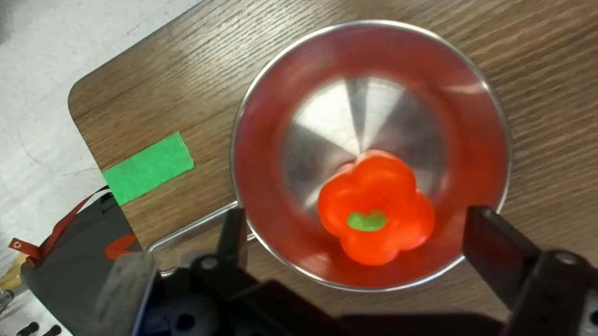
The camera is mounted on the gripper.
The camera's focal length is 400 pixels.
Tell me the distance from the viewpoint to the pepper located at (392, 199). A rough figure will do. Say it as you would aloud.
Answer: twenty centimetres
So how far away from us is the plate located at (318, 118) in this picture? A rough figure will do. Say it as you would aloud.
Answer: twenty-four centimetres
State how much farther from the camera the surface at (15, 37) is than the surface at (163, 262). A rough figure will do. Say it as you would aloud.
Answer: seventy-six centimetres
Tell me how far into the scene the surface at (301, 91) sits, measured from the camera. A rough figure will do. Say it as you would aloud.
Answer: twenty-four centimetres
